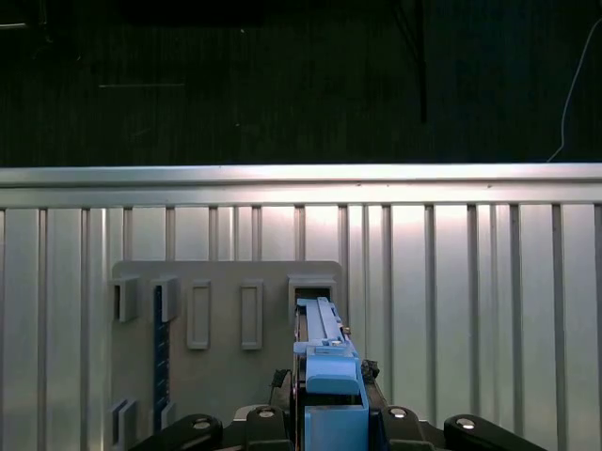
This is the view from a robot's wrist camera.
Q1. How far away from the viewer does the point at [165, 130] sit, in cm?
A1. around 114.0 cm

Q2. What's the 3D distance the point at [277, 131] to the point at [23, 84], in cm?
A2. around 80.2 cm

Q3. How far does the camera sit from the point at [419, 58], in cm?
A3. around 107.8 cm

Q4. Judging from the image, how far is the point at [419, 58] from the point at [533, 151], in cm?
A4. around 46.8 cm

